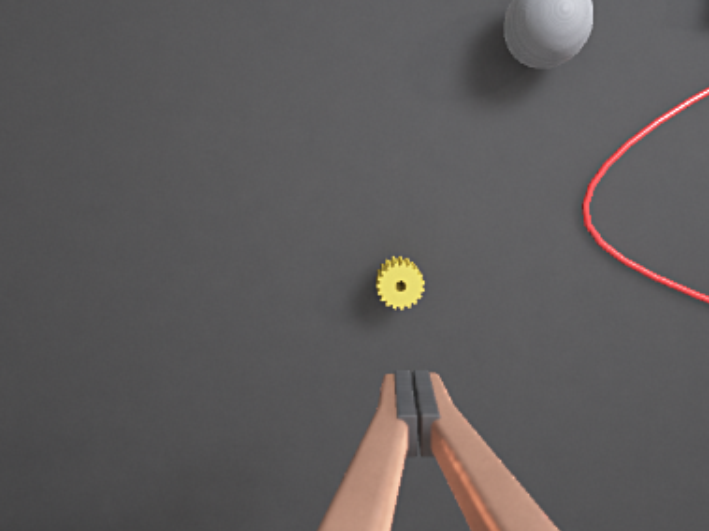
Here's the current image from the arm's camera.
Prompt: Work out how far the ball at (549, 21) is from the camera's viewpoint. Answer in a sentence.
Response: The camera is 20.9 centimeters from the ball at (549, 21).

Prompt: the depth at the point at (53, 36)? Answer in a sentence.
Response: It's 25.3 centimeters away.

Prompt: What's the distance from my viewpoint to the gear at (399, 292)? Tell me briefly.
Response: 25.2 centimeters from the camera.

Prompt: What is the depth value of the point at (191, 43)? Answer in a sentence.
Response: Its depth is about 25.2 centimeters.

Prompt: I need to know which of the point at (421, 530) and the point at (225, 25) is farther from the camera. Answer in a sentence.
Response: The point at (421, 530), it's more distant.

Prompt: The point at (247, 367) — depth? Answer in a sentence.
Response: The camera is 28.5 centimeters from the point at (247, 367).

